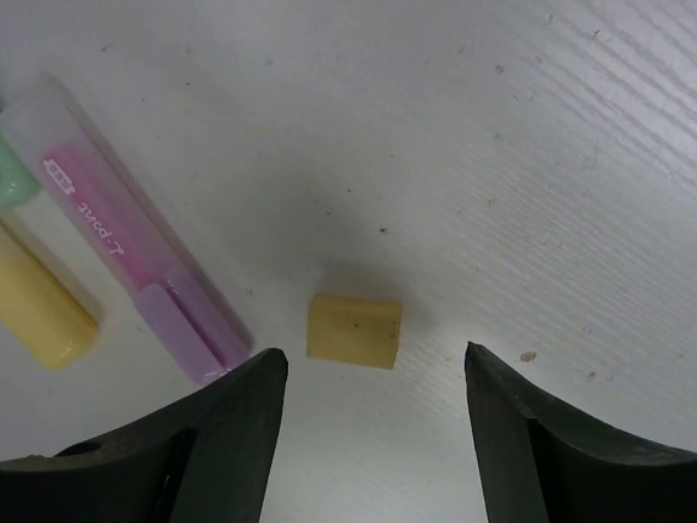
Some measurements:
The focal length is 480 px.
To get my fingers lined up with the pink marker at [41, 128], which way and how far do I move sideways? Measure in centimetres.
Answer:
left: 11.4 centimetres
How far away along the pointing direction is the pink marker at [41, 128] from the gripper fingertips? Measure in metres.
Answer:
about 0.068 metres
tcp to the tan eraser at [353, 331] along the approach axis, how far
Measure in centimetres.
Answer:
about 1.8 centimetres
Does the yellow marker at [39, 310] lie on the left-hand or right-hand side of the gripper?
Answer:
left
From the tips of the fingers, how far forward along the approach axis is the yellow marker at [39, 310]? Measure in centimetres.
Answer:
about 2.9 centimetres
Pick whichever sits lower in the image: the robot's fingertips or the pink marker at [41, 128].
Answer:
the robot's fingertips
